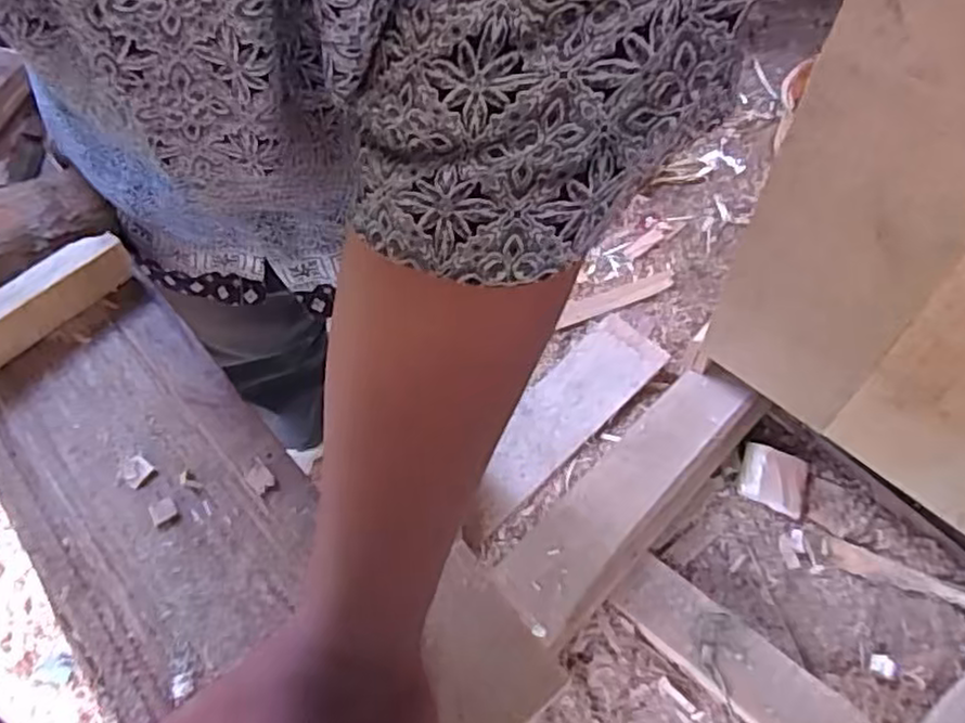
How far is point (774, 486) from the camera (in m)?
1.11
